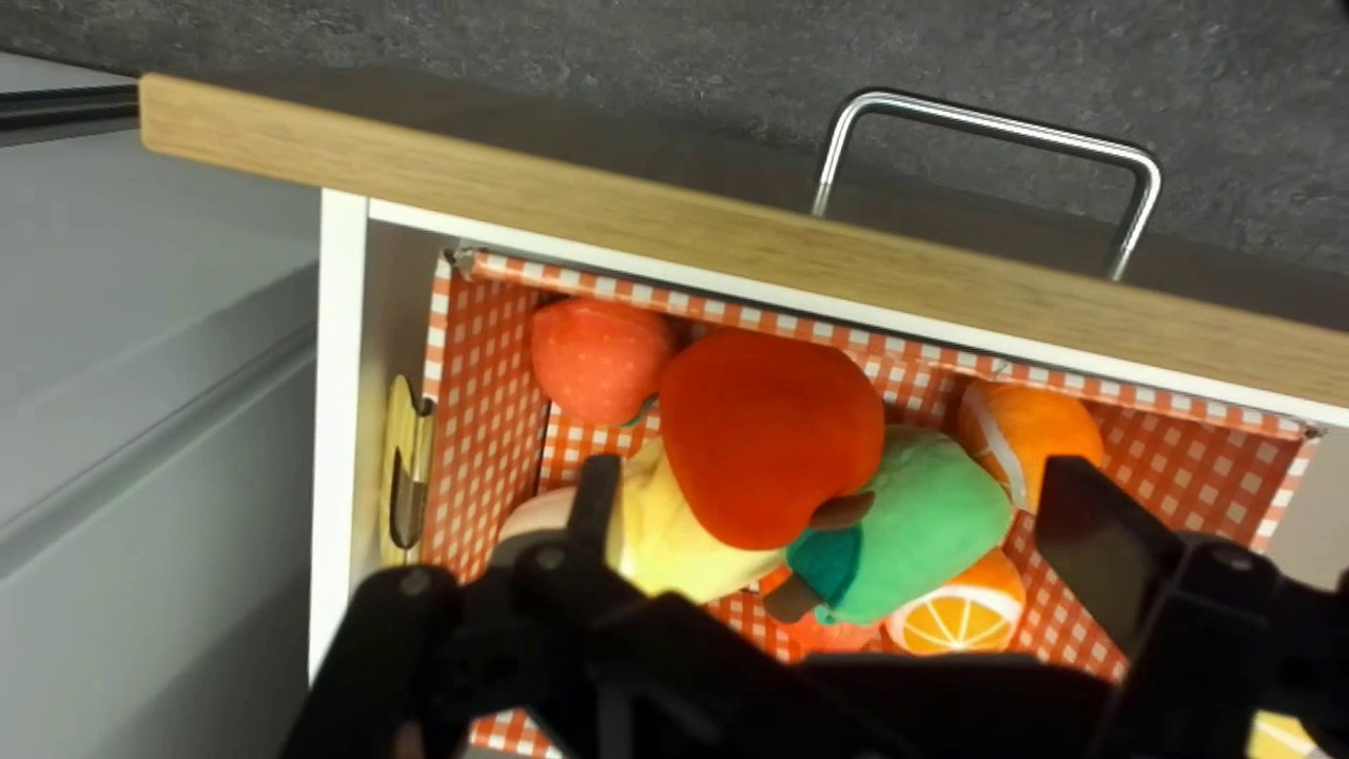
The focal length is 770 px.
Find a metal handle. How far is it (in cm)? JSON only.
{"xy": [934, 112], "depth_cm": 24.0}
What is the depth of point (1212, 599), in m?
0.099
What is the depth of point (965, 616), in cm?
31.2
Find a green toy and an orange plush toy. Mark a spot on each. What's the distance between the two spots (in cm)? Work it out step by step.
Green toy: pixel (878, 555), depth ~ 27.6 cm
Orange plush toy: pixel (602, 344), depth ~ 27.2 cm
Difference in the image plane ~ 12.4 cm
Depth difference = 27.6 - 27.2 = 0.4 cm
Distance = sqrt(difference in the image plane**2 + depth difference**2) = sqrt(12.4**2 + 0.4**2) = 12.4 cm
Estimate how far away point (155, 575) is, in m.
0.380
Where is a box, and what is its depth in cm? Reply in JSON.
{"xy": [1206, 456], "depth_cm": 25.6}
